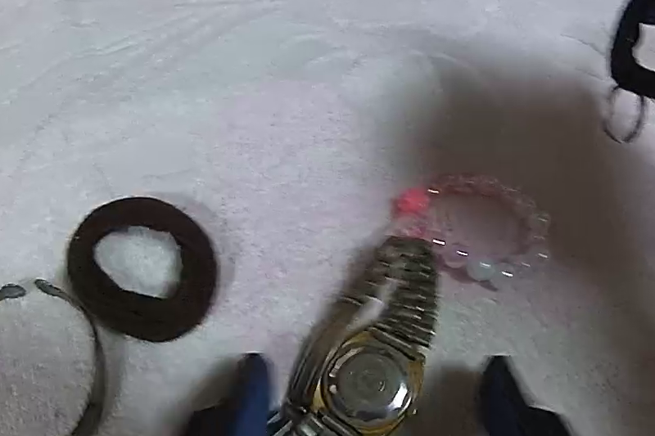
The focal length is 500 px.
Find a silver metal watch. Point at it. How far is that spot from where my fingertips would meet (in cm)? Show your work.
Where the fingertips would meet: pixel (368, 369), depth ≈ 13.1 cm
Silver metal watch: pixel (355, 380), depth ≈ 12.0 cm
Forward = object depth - fingertip depth = 12.0 - 13.1 = -1.1 cm
Right of the fingertips ≈ -0.3 cm
Down from the fingertips ≈ 0.0 cm
Total distance = sqrt(forward^2 + right^2 + down^2) = sqrt((-1.1)^2 + (-0.3)^2 + 0.0^2) = 1.1 cm
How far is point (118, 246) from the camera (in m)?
0.14
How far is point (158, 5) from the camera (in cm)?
22.8
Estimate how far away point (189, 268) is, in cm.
13.6
